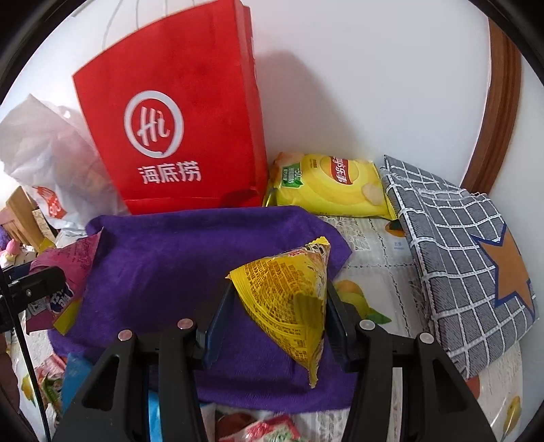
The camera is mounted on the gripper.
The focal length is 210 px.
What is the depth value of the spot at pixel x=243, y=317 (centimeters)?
18.8

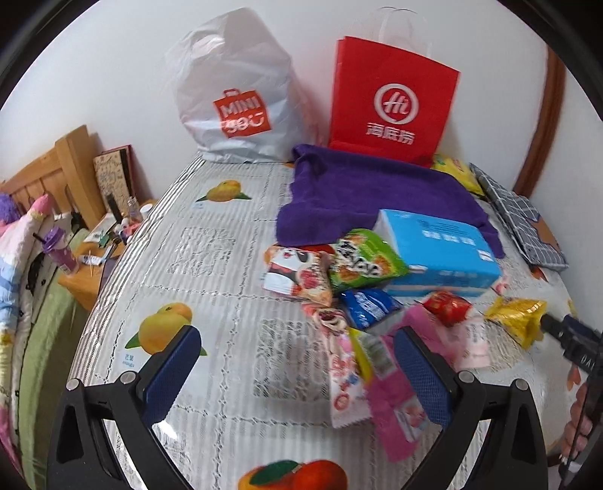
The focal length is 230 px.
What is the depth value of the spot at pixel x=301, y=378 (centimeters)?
17.0

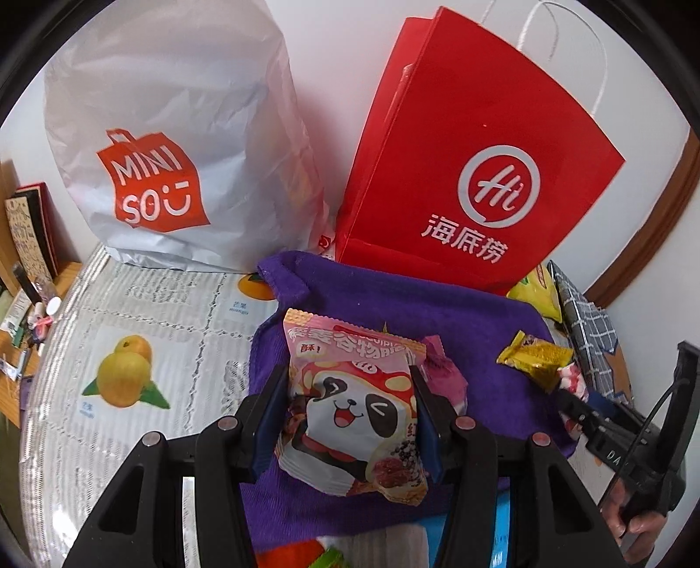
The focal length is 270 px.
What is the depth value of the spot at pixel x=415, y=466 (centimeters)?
7.8

